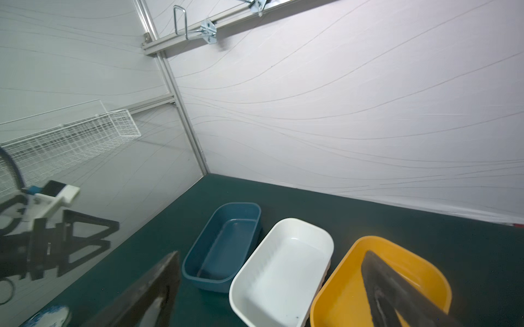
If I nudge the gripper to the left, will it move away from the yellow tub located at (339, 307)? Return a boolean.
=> true
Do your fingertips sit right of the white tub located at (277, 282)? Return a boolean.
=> false
